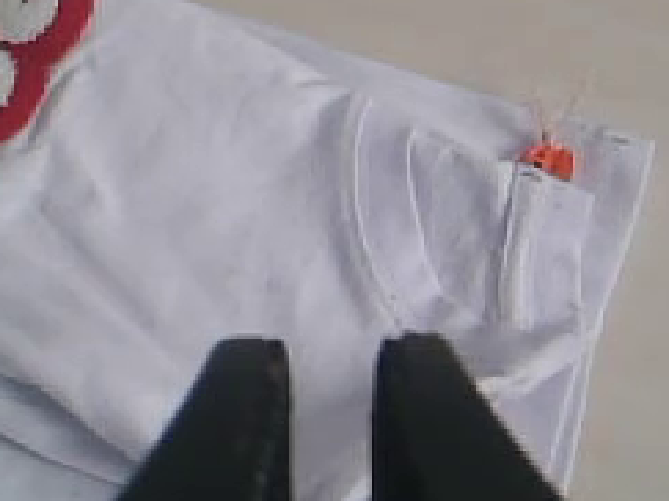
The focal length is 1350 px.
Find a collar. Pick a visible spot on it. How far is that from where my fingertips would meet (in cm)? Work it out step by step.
Where the fingertips would meet: pixel (340, 443), depth: about 12.0 cm
Collar: pixel (455, 224), depth: about 44.0 cm
Forward = object depth - fingertip depth = 44.0 - 12.0 = 32.0 cm
Right of the fingertips: about 4.2 cm
Down from the fingertips: about 1.9 cm
Distance = sqrt(forward^2 + right^2 + down^2) = sqrt(32.0^2 + 4.2^2 + 1.9^2) = 32.3 cm
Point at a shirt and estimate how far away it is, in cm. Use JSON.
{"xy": [188, 196], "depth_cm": 44.8}
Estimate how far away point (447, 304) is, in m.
0.428
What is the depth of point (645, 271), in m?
0.457
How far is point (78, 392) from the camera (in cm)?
38.9
